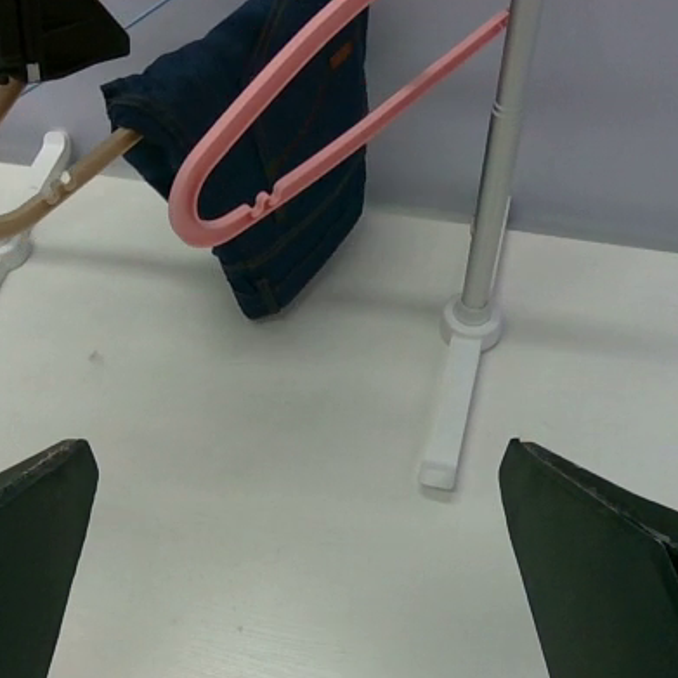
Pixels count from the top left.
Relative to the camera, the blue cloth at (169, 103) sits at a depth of 17.2 inches.
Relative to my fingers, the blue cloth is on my left.
